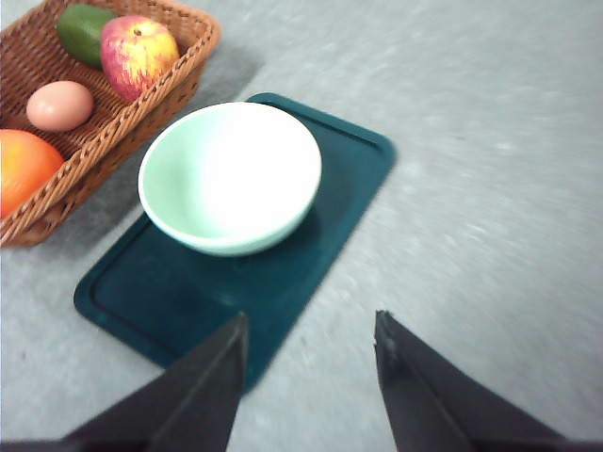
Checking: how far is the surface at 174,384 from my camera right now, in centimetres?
8.4

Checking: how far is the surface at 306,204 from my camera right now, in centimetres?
30.0

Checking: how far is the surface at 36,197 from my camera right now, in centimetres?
30.8

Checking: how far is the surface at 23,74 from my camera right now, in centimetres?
42.5

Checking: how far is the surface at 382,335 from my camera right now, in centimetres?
11.0

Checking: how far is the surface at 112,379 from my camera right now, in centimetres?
30.2

